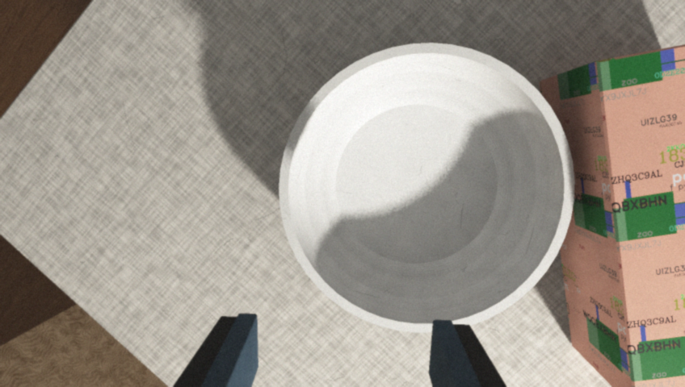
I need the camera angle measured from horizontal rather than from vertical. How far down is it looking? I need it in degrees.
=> 82
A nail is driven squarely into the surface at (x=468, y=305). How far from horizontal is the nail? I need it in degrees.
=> 9
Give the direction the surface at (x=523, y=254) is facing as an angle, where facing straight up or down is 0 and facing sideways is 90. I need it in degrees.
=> 72
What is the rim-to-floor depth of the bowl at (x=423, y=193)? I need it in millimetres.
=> 32
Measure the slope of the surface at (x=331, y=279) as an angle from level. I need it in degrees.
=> 83
